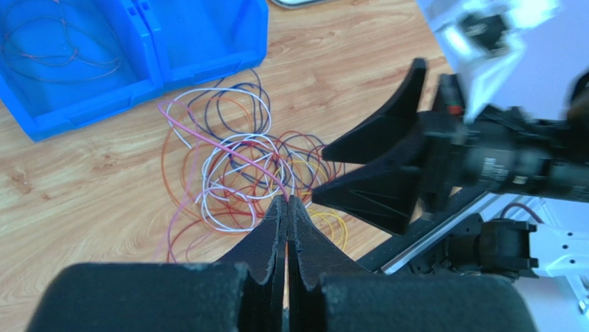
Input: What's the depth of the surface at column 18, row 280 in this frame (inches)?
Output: Approximately 13.6 inches
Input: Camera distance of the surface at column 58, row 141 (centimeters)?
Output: Approximately 39.0 centimeters
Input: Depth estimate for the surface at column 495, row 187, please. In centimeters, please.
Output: Approximately 23.2 centimeters
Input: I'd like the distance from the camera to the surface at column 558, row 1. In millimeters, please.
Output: Approximately 576 millimeters
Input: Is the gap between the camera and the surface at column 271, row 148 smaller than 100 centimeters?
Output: Yep
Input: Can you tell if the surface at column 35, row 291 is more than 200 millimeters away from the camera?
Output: Yep
